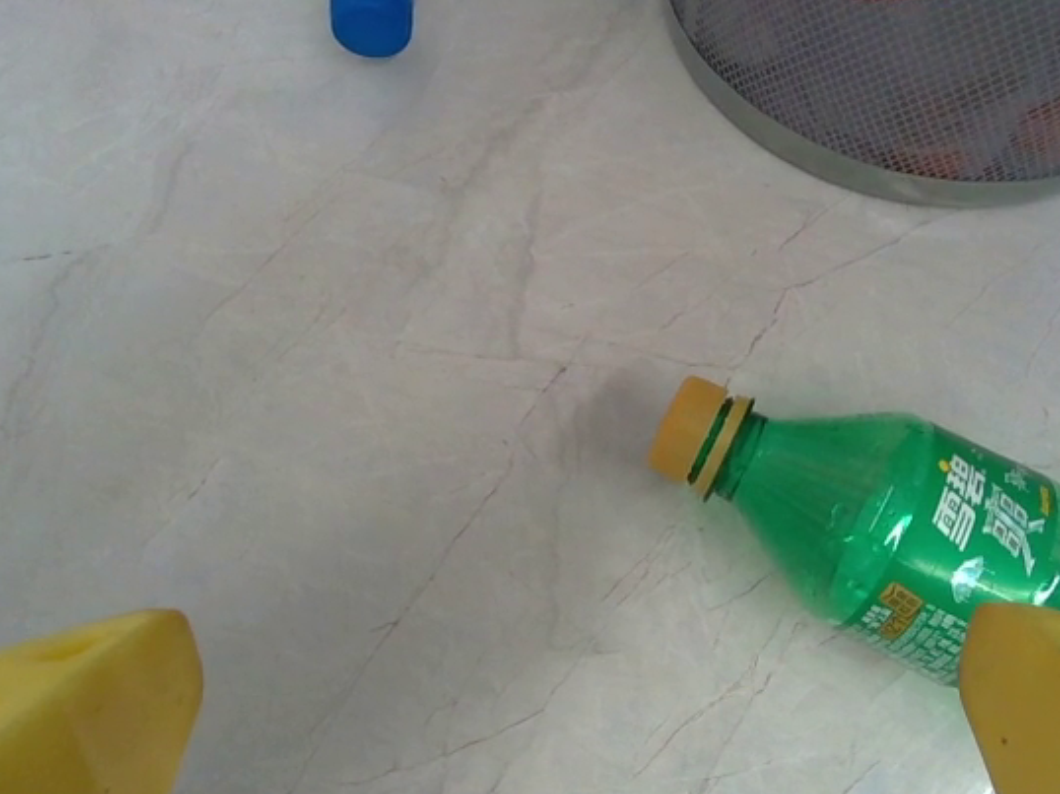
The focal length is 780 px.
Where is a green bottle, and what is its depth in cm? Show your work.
Pixel: (903, 527)
Edges: (884, 648), (976, 445)
Span in the image = sqrt((976 - 884)**2 + (648 - 445)**2) = 223 px
True span ~ 5.5 cm
Depth = focal length * true span / span in the image = 780 * 5.5 / 223 = 19.2 cm
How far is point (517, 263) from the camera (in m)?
0.28
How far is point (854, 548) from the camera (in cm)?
18.4
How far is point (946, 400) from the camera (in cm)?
25.2
